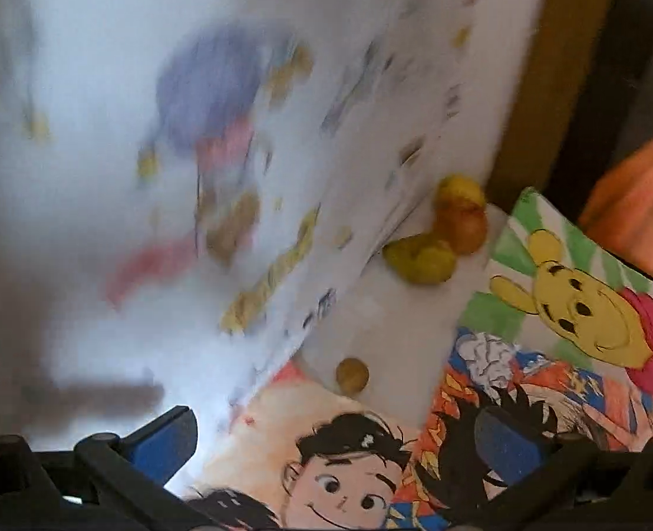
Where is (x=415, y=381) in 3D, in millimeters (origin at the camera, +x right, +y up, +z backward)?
(74, -95, -348)

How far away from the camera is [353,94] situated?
175 millimetres

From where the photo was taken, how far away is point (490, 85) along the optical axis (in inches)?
18.57

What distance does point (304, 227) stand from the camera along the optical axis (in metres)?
0.192

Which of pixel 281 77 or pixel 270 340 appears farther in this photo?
pixel 270 340

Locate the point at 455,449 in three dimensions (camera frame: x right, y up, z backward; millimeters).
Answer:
(98, -139, -302)

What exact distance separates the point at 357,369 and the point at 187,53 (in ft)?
0.899

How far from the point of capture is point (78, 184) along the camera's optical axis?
0.086 m

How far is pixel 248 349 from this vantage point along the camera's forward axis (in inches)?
7.89

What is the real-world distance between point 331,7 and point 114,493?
152 mm

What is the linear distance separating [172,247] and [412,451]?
0.821ft

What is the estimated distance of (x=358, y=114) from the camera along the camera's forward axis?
18.7cm

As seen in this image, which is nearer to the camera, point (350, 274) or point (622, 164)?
point (350, 274)

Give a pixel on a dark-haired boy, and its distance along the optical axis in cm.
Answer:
(345, 480), 27.8 cm

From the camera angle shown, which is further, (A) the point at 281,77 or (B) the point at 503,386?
(B) the point at 503,386

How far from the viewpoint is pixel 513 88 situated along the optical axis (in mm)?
459

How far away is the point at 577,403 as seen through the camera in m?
0.334

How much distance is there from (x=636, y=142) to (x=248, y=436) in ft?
2.337

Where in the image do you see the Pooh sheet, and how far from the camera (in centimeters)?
(610, 309), 44.6 centimeters
